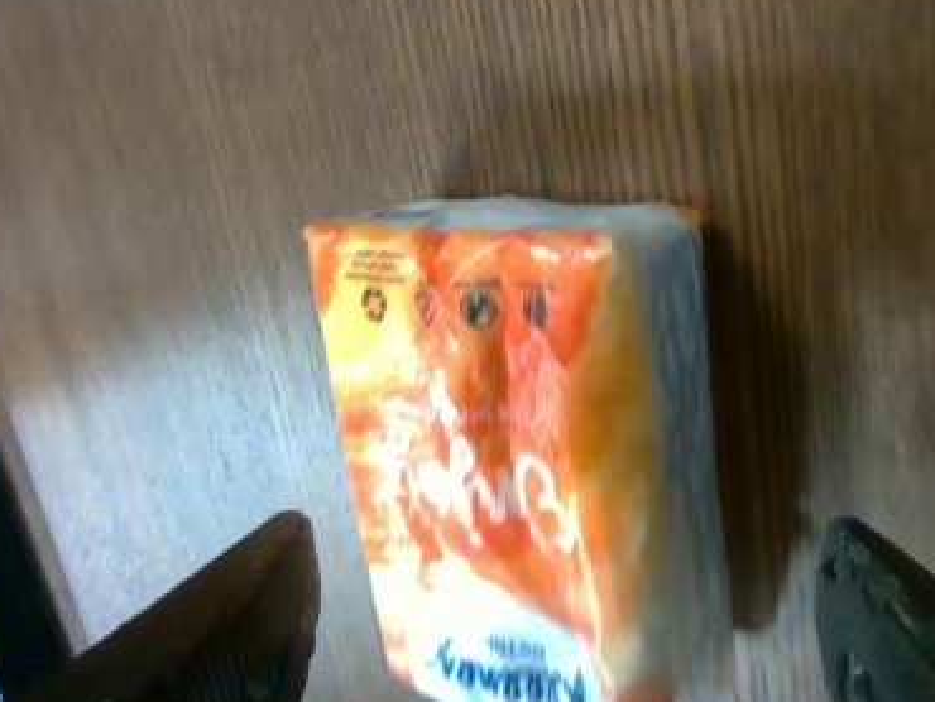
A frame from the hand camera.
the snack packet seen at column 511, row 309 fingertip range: 1in
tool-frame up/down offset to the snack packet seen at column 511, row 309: 1in up
